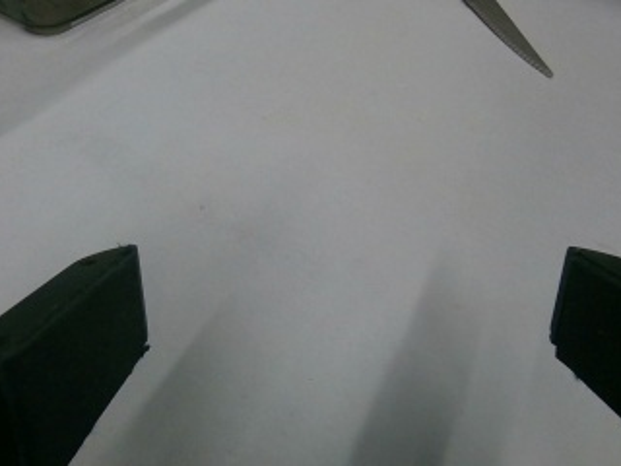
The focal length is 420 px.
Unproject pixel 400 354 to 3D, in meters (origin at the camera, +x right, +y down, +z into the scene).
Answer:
(0.027, 0.036, 0.124)

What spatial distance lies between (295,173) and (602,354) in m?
0.11

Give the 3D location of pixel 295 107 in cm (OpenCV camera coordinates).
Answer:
(-0.6, -5.3, 17.9)

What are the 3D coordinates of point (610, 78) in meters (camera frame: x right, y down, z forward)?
(0.171, -0.088, 0.239)

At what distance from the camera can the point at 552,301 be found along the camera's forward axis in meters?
0.14

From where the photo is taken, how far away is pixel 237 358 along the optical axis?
115mm

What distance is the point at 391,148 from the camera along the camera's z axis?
0.572 feet

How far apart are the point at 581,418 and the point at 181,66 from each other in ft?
0.64

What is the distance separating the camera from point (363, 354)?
0.400ft

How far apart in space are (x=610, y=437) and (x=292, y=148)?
138 millimetres

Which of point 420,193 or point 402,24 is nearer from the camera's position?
point 420,193

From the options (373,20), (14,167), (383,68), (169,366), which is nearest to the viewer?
(169,366)

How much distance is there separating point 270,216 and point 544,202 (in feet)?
0.37

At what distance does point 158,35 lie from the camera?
19.2cm

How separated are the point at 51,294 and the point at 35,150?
101 mm

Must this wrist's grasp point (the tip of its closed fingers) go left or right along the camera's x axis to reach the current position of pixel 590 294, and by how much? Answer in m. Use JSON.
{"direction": "right", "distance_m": 0.042}

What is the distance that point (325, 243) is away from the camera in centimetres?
14.2

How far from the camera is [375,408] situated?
11.4 cm

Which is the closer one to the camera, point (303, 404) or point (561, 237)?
point (303, 404)

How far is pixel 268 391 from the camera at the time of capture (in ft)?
0.37

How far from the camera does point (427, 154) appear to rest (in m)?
0.18

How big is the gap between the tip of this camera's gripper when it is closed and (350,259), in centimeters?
2.7

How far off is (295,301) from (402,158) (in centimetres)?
8.0

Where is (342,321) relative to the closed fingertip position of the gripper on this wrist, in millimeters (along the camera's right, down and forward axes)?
(0, 19, 13)

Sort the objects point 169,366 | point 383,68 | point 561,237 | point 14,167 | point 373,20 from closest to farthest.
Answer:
1. point 169,366
2. point 14,167
3. point 561,237
4. point 383,68
5. point 373,20

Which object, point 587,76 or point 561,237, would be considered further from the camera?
point 587,76

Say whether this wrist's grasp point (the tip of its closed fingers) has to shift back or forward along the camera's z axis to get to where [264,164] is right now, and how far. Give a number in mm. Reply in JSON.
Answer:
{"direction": "forward", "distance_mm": 44}
